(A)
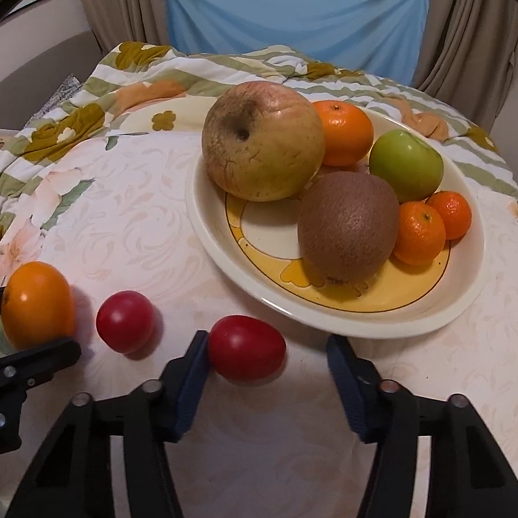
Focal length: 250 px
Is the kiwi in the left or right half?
Right.
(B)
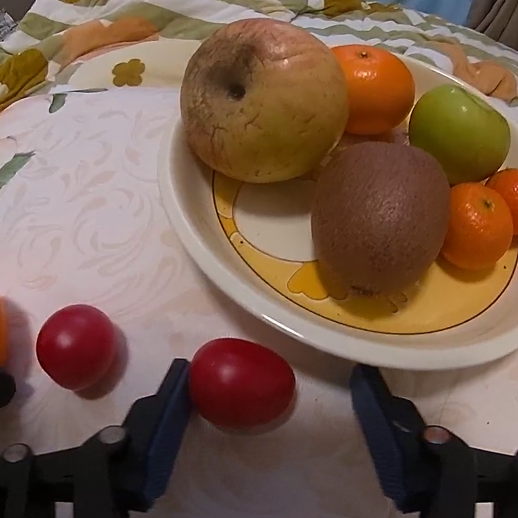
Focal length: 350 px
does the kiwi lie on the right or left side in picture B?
Right.
